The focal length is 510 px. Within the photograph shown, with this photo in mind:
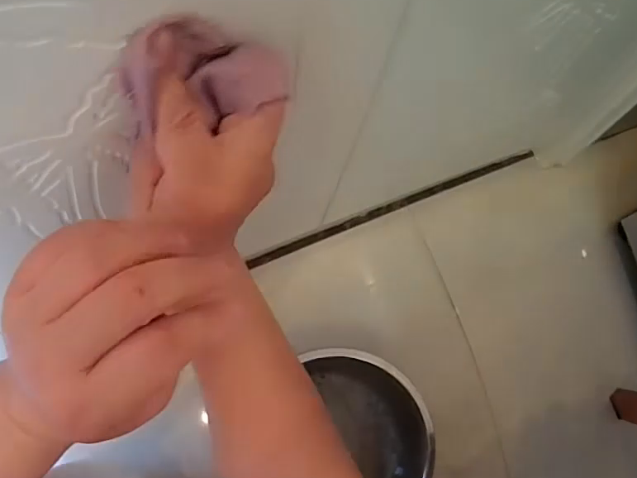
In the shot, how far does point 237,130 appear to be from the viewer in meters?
0.221

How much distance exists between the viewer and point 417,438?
63.2 centimetres

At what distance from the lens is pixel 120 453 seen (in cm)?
49.9

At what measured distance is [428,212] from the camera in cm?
78.0

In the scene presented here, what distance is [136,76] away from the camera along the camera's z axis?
19.2cm

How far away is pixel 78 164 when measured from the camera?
0.832 feet

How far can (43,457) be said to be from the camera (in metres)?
0.207

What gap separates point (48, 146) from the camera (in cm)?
22.4

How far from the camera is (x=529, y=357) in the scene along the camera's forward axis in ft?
2.460
